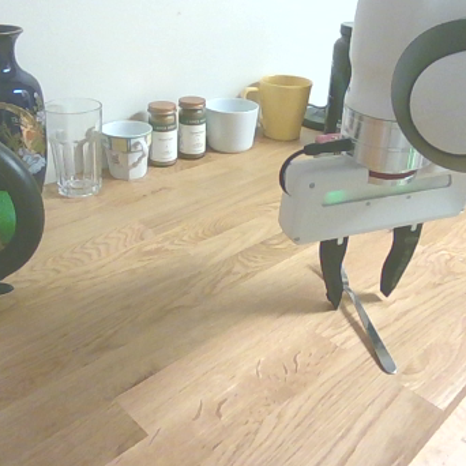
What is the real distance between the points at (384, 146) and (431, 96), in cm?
13.1
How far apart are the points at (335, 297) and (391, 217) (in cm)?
10.7
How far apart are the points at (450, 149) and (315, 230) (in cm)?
18.8
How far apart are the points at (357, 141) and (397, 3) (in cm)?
11.9
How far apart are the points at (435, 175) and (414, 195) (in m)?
0.028
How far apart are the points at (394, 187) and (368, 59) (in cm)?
13.5
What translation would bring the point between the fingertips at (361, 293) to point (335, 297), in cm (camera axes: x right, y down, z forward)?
-3.3, 0.0, -2.5
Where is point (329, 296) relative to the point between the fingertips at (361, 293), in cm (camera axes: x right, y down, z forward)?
-3.9, 0.0, -1.5
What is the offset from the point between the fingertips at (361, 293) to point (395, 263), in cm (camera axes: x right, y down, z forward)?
3.4, -3.5, -1.4
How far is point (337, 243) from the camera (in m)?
0.527
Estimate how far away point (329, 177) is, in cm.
47.7
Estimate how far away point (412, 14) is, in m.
0.405
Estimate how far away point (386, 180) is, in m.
0.485
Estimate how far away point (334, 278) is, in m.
0.548
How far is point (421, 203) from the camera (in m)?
0.526
